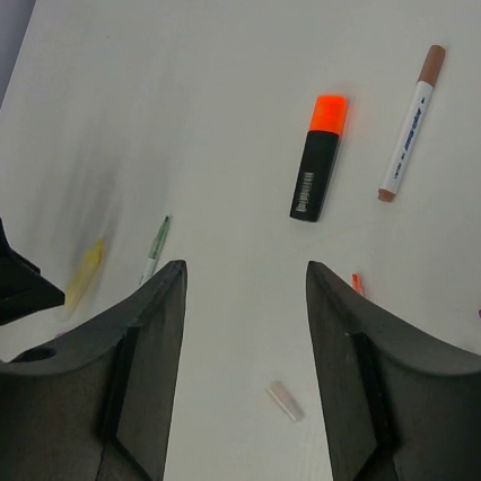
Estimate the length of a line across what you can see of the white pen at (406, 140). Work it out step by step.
Actual size: about 12.1 cm
Endpoints: (385, 200), (439, 47)
Apparent size = sqrt((439 - 385)^2 + (200 - 47)^2) = 162 px
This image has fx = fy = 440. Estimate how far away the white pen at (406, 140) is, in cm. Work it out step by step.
Distance from the camera = focal length * actual size / apparent size = 440 * 12.1 / 162 = 32.9 cm
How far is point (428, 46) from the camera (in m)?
0.34
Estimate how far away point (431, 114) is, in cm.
32.4
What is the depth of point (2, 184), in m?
0.67
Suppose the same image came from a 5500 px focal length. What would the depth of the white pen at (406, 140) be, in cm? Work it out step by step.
Distance from the camera = focal length * actual size / apparent size = 5500 * 12.1 / 162 = 410.8 cm
